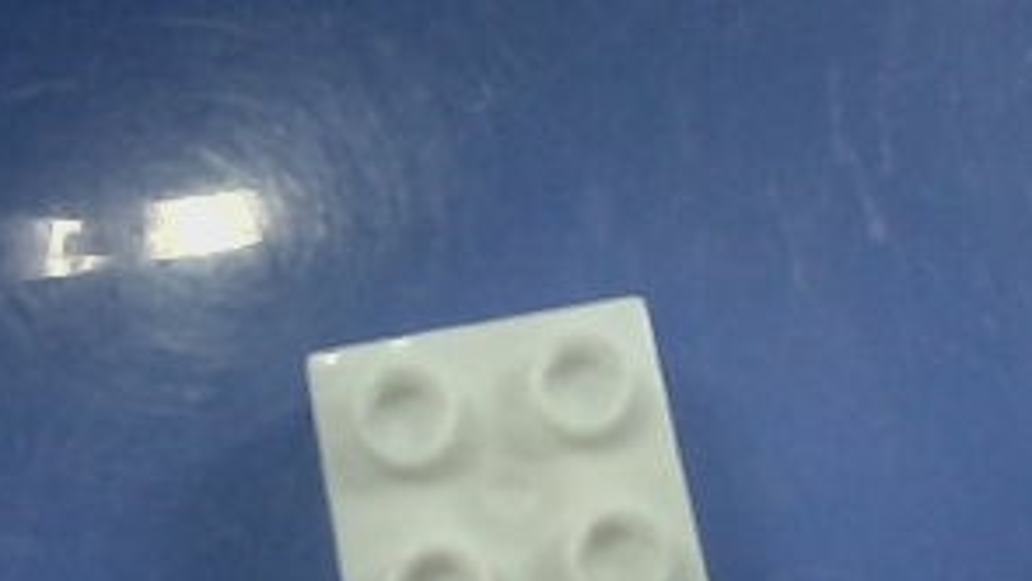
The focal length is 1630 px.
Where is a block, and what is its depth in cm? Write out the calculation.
Pixel: (516, 533)
Endpoints: (334, 532), (682, 469)
Size in pixels = sqrt((682 - 334)^2 + (532 - 469)^2) = 354 px
True size: about 3.2 cm
Distance from the camera = focal length * true size / size in pixels = 1630 * 3.2 / 354 = 14.7 cm
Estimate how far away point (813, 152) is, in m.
0.179
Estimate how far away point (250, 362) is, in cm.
16.8
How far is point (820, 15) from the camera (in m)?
0.184
